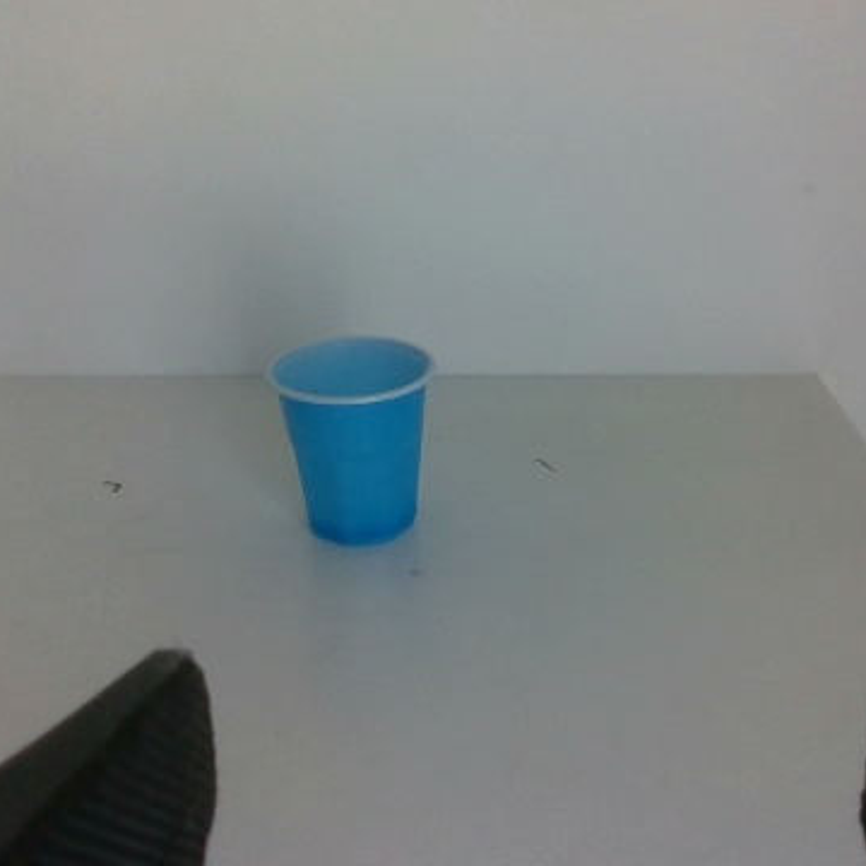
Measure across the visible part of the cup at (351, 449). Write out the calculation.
Actual size ≈ 9.5 cm
Edges: (351, 337), (351, 544)
Apparent size = 544 - 337 = 207 px
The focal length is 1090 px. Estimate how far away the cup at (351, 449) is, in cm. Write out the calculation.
Distance from the camera = focal length × actual size / apparent size = 1090 × 9.5 / 207 = 50.0 cm
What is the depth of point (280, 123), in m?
0.60
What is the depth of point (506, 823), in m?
0.33
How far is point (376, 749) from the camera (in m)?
0.36
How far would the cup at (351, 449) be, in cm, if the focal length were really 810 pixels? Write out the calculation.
Distance from the camera = focal length × actual size / apparent size = 810 × 9.5 / 207 = 37.2 cm
